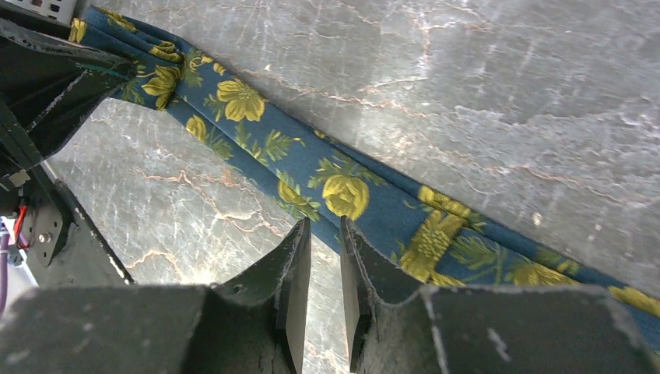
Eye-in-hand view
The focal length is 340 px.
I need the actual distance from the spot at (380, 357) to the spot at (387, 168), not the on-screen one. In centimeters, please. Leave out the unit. 12.3
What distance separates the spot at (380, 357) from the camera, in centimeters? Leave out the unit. 5.7
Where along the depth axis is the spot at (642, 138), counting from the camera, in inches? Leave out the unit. 4.9
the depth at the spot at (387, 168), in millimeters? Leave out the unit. 172
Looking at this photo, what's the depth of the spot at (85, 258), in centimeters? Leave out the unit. 32.0
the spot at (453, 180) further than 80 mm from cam Yes
